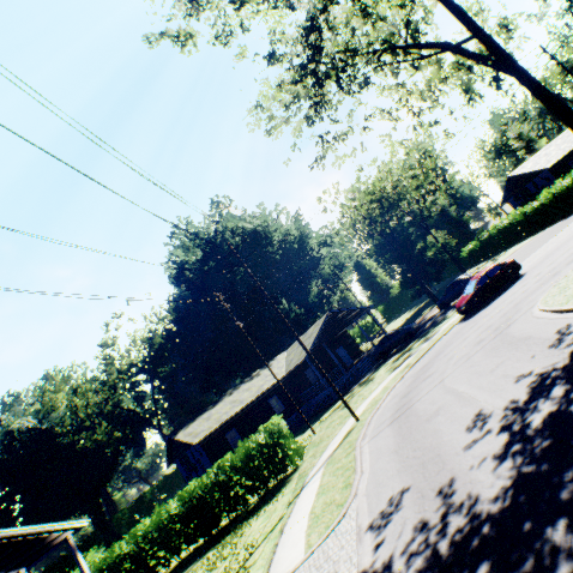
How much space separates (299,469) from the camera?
20.7m

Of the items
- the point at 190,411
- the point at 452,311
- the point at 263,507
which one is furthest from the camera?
the point at 190,411

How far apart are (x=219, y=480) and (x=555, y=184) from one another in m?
37.5

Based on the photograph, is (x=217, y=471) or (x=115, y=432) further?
(x=115, y=432)

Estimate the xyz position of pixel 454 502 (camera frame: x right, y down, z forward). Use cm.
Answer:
(336, 425, 779)

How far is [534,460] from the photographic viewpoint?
7.08m

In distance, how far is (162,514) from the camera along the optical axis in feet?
71.5

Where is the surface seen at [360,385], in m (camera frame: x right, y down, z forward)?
(6.10, 7.91, 31.65)

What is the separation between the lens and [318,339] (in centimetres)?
3671

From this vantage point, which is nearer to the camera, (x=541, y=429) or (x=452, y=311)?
(x=541, y=429)

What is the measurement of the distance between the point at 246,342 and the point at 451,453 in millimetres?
42215

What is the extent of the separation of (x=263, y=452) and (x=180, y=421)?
62.0 meters

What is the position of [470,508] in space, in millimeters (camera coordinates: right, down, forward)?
(3428, 4080, 7261)

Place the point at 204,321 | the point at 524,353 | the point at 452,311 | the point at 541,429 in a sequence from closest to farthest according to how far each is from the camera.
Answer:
the point at 541,429 < the point at 524,353 < the point at 452,311 < the point at 204,321

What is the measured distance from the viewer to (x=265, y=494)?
20.9 meters

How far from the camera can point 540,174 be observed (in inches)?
1534

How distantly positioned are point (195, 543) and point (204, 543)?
0.57 m

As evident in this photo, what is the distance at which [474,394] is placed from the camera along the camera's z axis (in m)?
12.0

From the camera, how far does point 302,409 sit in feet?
126

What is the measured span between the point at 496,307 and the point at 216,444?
2478cm

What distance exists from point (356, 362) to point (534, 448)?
32.9 m

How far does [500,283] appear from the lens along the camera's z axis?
23701 millimetres

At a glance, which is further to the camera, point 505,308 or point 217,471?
point 217,471
